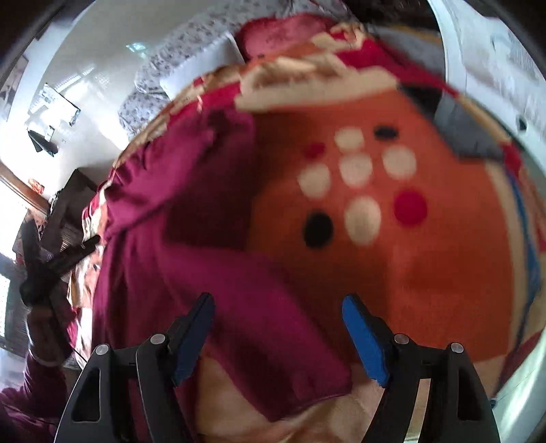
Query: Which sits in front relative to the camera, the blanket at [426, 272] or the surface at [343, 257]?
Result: The blanket at [426, 272].
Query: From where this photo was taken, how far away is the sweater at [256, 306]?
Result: Roughly 15.5 centimetres.
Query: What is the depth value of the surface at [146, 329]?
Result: That's 19.7 centimetres.
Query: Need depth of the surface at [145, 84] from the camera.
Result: Maybe 70.4 centimetres.
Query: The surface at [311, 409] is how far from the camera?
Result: Its depth is about 11.3 centimetres.
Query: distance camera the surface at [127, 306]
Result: 23.4 centimetres, roughly.
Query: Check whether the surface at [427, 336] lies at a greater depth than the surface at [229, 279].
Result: no
